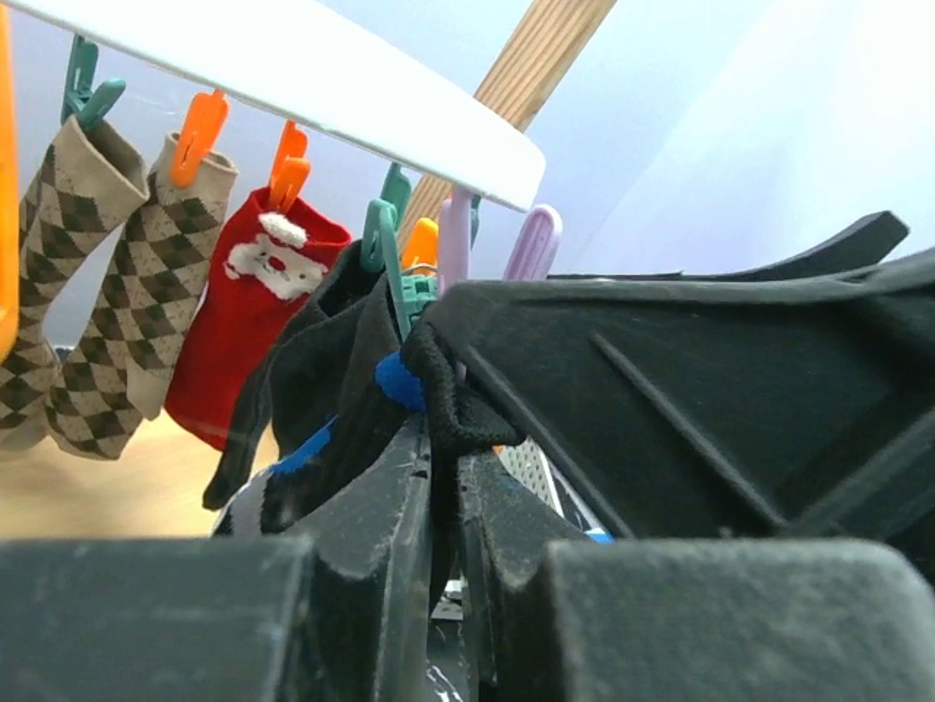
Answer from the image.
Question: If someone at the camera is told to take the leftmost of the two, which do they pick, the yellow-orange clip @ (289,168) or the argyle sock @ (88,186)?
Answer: The argyle sock.

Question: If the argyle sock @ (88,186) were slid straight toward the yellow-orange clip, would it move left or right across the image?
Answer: Right.

